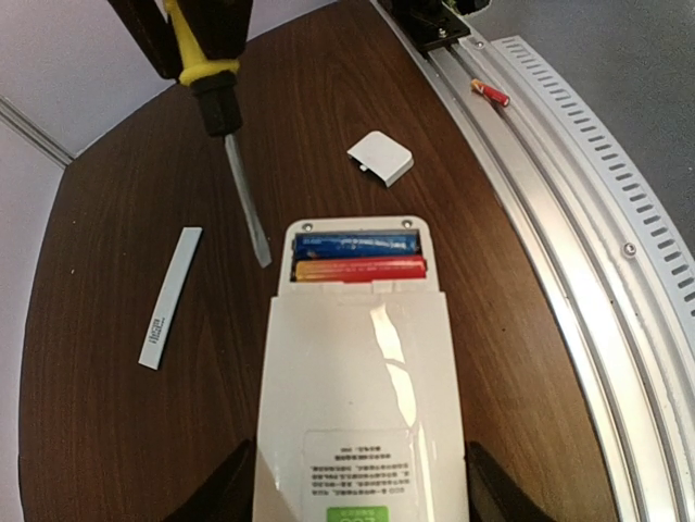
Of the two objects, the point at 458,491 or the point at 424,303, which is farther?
the point at 424,303

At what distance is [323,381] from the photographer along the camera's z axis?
0.311 feet

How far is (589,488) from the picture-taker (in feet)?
0.561

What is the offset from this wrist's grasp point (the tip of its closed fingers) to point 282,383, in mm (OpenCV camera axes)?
(-21, -23, 2)

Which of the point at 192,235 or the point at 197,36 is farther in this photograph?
the point at 192,235

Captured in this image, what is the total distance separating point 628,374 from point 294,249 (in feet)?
0.731

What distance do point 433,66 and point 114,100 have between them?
629 millimetres

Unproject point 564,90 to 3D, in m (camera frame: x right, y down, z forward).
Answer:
(0.201, -0.175, 0.287)

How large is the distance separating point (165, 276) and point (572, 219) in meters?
0.380

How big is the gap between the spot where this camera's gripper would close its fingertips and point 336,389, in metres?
0.023

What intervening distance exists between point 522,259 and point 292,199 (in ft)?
0.683

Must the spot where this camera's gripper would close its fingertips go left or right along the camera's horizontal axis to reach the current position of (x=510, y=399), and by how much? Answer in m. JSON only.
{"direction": "right", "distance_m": 0.098}

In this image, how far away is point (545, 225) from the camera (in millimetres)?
248

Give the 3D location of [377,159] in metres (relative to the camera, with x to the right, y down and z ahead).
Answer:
(0.017, -0.098, 0.308)

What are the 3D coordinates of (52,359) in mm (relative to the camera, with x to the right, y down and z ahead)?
(-422, 121, 376)

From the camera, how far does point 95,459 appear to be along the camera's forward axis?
29.2 centimetres

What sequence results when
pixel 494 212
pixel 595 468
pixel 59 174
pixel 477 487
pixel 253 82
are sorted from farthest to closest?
pixel 59 174, pixel 253 82, pixel 494 212, pixel 595 468, pixel 477 487

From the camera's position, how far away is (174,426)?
0.278 m

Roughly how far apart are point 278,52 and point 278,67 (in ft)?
0.153

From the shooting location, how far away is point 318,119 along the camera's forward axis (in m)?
0.370

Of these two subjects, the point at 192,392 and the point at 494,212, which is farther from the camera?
the point at 192,392

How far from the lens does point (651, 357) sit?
7.34 inches

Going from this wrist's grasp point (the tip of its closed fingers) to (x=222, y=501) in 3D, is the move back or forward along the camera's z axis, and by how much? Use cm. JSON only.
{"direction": "back", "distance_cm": 3.1}

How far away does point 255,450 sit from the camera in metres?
0.085

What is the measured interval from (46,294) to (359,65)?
58.0 centimetres

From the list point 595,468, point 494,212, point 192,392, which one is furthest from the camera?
point 192,392

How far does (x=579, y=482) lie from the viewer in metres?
0.175
